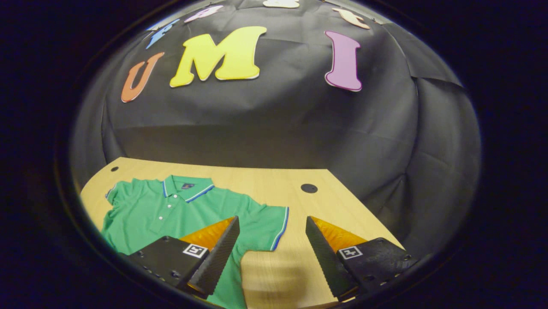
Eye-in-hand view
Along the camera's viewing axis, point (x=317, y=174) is 50.1 cm out.
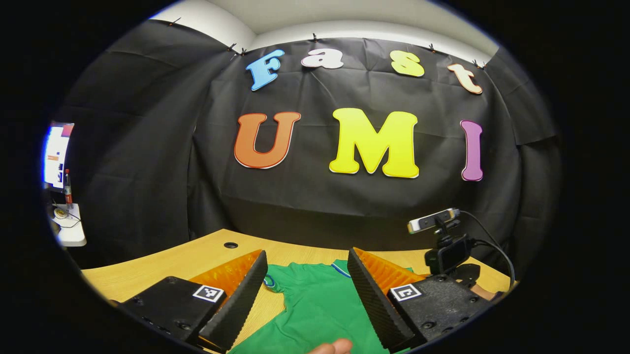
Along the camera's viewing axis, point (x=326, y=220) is 54.5 cm out.
